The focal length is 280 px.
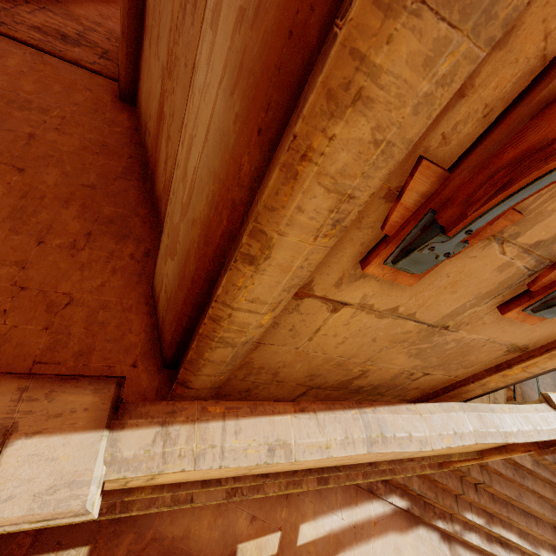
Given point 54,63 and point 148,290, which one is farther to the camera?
point 54,63

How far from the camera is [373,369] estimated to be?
236 centimetres

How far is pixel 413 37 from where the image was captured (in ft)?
2.10

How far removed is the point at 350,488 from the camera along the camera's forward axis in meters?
4.89

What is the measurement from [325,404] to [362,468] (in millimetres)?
1622

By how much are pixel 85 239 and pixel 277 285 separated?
3104 mm

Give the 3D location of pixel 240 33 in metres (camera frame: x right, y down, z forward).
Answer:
(-0.16, -1.03, 1.17)

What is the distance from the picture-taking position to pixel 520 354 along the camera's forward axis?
7.38ft

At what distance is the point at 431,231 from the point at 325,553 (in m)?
5.16

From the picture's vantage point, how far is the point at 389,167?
2.96 ft

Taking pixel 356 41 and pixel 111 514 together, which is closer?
pixel 356 41

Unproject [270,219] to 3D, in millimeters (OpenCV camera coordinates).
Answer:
(-27, -217, 1027)

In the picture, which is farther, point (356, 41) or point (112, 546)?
point (112, 546)

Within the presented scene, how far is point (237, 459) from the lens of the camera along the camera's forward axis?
1552mm

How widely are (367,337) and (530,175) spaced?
1.32 m

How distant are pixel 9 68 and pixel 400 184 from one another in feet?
23.0

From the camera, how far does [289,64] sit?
3.19ft

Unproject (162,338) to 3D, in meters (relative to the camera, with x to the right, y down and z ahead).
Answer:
(-1.17, 0.61, 2.79)

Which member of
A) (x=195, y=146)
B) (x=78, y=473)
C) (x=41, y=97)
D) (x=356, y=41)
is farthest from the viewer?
(x=41, y=97)

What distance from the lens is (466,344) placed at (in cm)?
207

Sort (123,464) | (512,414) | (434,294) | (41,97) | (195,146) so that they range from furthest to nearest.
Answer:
(41,97)
(512,414)
(195,146)
(434,294)
(123,464)

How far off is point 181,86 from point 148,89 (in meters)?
2.25

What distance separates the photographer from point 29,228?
311cm
